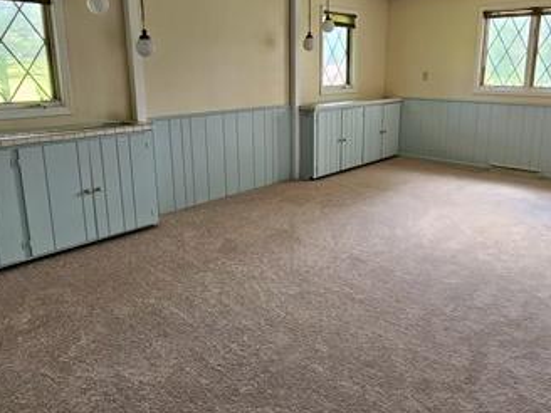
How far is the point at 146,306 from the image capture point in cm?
274

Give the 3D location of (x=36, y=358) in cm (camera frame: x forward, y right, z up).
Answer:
(232, -111, -70)

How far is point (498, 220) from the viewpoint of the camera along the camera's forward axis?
3901mm

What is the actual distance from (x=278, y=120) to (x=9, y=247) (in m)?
2.97

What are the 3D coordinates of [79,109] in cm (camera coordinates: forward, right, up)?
(378, -156, 80)

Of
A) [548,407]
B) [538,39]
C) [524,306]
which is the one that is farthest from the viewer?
[538,39]

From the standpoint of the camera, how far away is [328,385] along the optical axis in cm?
203

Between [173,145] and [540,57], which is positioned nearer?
[173,145]

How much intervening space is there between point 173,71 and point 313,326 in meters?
2.84

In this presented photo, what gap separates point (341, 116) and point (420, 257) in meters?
2.71

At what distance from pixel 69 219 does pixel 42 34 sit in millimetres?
1412

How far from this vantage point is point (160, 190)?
4.32 m

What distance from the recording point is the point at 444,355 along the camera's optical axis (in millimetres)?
2182

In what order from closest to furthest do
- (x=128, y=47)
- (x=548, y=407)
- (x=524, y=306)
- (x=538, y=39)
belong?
(x=548, y=407), (x=524, y=306), (x=128, y=47), (x=538, y=39)

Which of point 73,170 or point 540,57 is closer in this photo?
point 73,170

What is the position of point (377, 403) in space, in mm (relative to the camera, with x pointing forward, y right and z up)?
(1910, 427, -801)

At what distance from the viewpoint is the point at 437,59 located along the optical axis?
597cm

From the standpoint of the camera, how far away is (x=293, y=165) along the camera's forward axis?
5484mm

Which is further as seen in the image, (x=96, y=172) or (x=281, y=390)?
(x=96, y=172)

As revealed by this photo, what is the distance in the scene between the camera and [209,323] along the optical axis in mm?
2540

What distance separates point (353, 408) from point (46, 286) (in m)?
2.10

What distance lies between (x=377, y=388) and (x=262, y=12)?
13.4 feet

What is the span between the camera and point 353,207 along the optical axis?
14.3 ft
